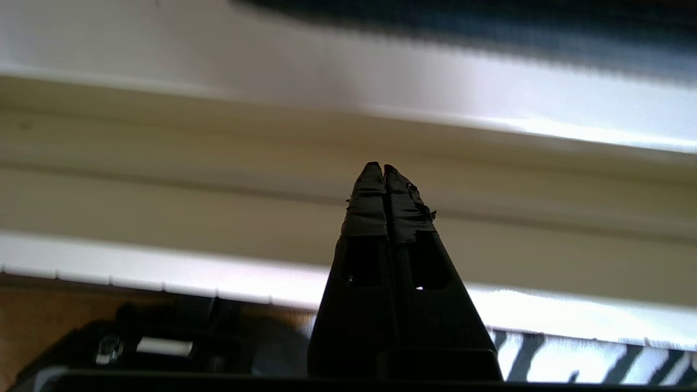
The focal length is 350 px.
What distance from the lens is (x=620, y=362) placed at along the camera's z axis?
644 mm

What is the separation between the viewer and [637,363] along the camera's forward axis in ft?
2.106

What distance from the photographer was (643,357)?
63.9 centimetres

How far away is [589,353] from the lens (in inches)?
25.38

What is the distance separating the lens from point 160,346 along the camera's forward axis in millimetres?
453
